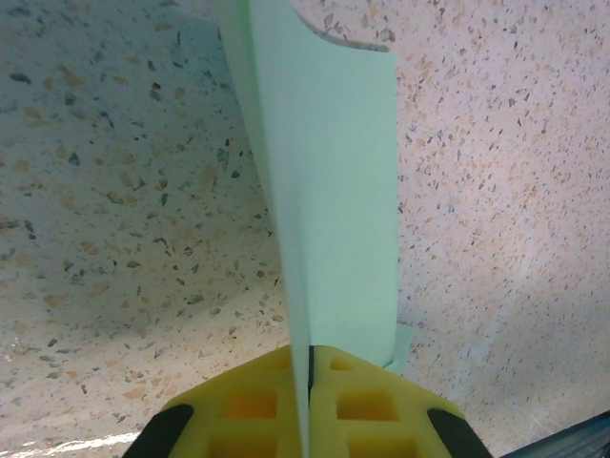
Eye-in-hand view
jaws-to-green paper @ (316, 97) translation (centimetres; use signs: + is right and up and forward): [0.1, 5.8, 4.1]
